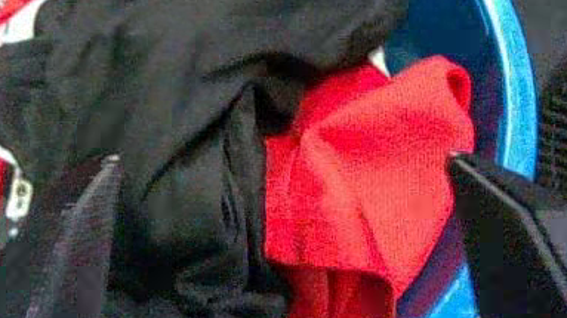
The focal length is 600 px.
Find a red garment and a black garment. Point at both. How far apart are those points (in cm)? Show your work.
Red garment: pixel (359, 195), depth ≈ 21.0 cm
Black garment: pixel (151, 67), depth ≈ 19.2 cm
Offset in the image plane ≈ 8.4 cm
Depth offset = 21.0 - 19.2 = 1.8 cm
Distance = sqrt(offset in the image plane^2 + depth offset^2) = sqrt(8.4^2 + 1.8^2) = 8.6 cm
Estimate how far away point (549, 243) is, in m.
0.078
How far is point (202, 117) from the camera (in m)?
0.188
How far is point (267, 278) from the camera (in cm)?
20.9
